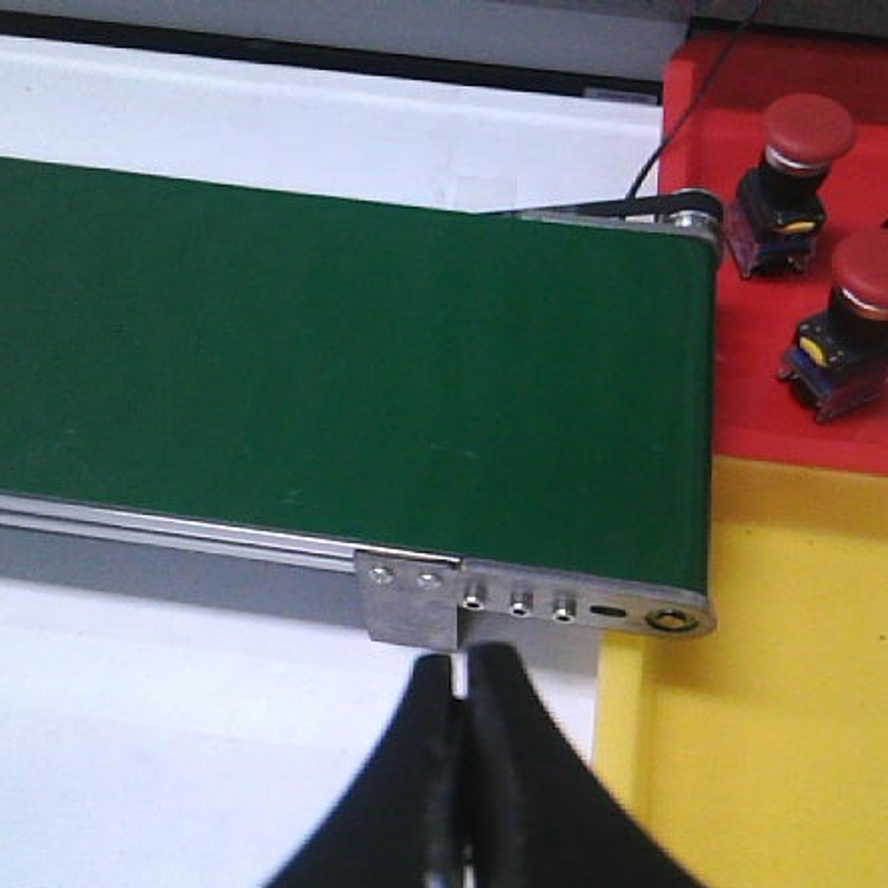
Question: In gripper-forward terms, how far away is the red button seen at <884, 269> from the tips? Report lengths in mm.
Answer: 267

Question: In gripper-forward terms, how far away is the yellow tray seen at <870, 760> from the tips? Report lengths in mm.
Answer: 187

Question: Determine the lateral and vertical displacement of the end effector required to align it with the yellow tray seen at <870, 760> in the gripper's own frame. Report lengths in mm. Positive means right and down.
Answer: (+138, +147)

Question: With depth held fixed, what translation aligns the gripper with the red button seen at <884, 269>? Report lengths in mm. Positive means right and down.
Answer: (+151, -8)

